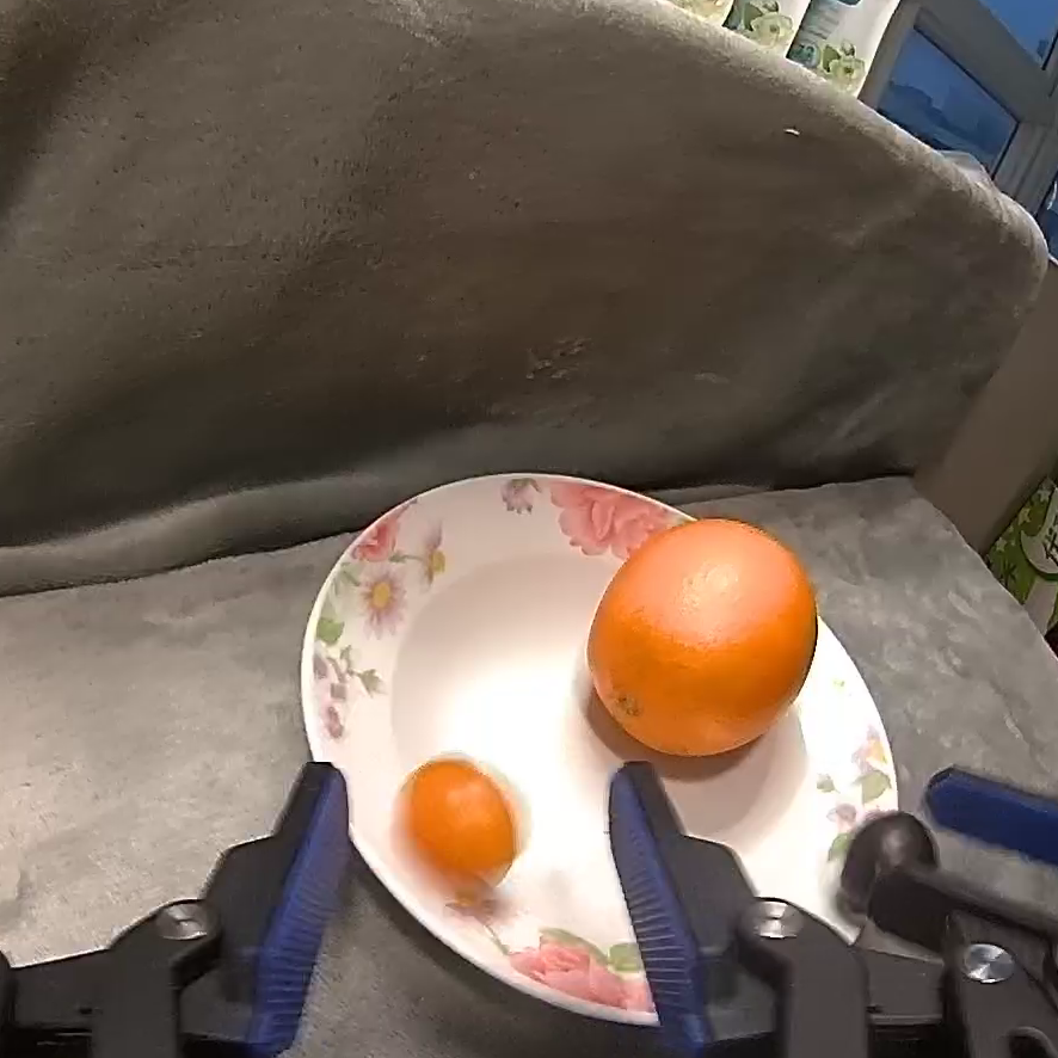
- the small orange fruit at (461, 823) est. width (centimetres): 2.3
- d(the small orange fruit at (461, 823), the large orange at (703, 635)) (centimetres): 7.9
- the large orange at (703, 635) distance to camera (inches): 7.0
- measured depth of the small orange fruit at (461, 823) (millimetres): 139
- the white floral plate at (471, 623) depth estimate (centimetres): 21.9
